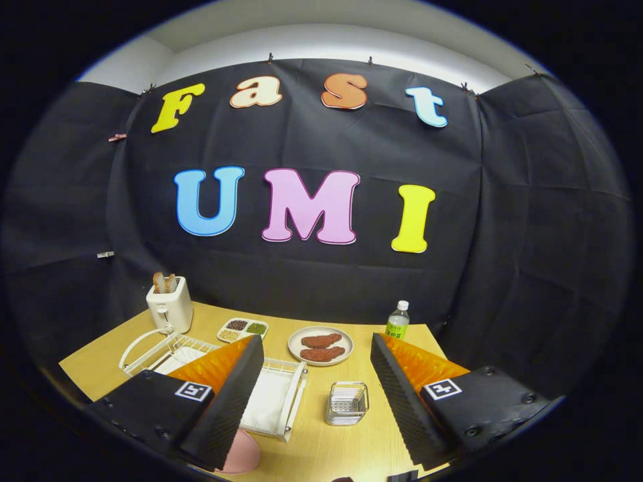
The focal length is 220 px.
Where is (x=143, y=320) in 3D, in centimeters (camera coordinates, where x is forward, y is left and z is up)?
(56.8, 67.8, -33.8)

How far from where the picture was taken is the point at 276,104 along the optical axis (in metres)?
0.695

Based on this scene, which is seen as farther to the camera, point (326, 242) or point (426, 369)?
point (326, 242)

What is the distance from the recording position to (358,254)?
819 mm

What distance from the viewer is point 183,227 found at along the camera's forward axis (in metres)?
0.788

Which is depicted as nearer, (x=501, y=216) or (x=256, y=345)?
(x=256, y=345)

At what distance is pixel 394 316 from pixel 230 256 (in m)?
0.643

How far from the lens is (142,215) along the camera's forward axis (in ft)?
2.542

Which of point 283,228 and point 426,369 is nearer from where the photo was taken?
point 426,369

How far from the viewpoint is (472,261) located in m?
0.817

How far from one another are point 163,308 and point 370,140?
97.0cm

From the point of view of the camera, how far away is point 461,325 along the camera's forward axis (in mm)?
794

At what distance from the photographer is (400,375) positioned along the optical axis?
0.266 feet

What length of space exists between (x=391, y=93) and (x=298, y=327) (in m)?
1.134

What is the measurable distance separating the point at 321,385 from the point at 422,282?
63.6 centimetres

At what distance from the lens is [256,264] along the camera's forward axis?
0.822 meters

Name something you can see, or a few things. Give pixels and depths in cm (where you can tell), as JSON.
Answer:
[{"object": "plastic bottle", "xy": [397, 321], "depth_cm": 52.9}, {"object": "small wire basket", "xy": [347, 403]}, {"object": "white wire dish rack", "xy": [282, 395]}, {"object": "wooden table", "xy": [329, 449]}, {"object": "pink plate", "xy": [245, 454]}, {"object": "white toaster", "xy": [169, 304], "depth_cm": 52.8}]

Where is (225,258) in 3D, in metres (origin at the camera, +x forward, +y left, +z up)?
(0.817, 0.384, -0.075)
